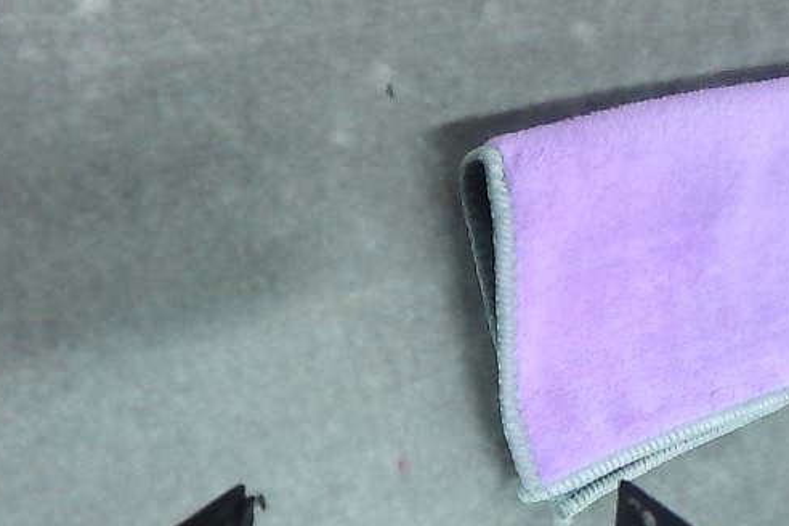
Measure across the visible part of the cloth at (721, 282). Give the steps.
Actual span ~ 12.4 cm
Opposite edges: (687, 93), (747, 423)
Span in pixels = sqrt((747 - 687)**2 + (423 - 93)**2) = 335 px
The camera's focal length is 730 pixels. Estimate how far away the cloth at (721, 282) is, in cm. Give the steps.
Depth = focal length * actual span / span in pixels = 730 * 12.4 / 335 = 27.0 cm
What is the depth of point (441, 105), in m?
0.224
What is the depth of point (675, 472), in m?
0.276
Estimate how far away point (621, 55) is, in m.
0.250
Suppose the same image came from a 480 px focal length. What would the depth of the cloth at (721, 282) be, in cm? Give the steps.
Depth = focal length * actual span / span in pixels = 480 * 12.4 / 335 = 17.8 cm
